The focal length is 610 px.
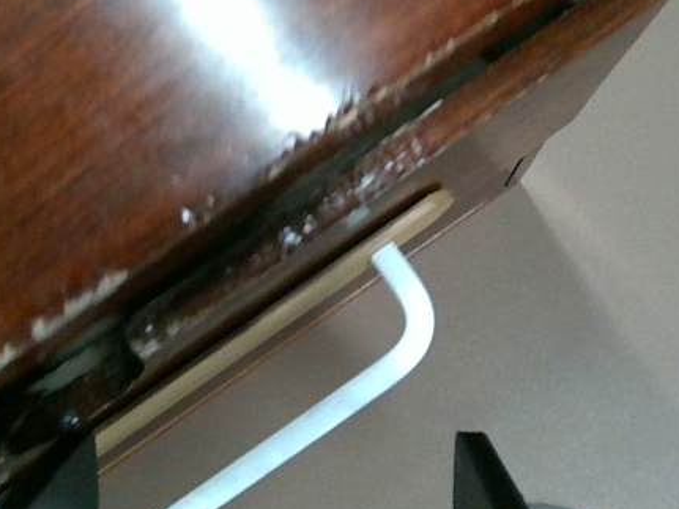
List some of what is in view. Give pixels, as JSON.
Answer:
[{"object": "white bar handle", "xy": [411, 323]}]

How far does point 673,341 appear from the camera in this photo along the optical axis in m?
0.302

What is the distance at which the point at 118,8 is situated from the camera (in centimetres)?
12.0

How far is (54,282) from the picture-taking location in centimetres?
11.1

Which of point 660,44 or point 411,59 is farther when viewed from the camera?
point 660,44

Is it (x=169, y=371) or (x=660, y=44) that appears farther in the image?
(x=660, y=44)

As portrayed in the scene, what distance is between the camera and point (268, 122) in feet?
0.371

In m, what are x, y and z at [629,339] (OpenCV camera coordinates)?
(0.141, 0.041, 0.304)

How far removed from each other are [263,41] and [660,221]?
0.266 metres

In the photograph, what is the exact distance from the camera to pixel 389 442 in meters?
0.305

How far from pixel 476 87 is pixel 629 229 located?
224mm

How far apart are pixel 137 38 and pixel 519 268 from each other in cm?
24.2

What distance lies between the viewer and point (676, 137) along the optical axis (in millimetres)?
321

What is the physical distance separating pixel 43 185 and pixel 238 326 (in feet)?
0.201

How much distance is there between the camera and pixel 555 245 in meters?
0.316

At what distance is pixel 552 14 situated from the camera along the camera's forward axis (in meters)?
0.125

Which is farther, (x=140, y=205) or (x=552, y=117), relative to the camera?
(x=552, y=117)

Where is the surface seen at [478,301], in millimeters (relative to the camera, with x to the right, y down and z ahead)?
(70, 24, 314)
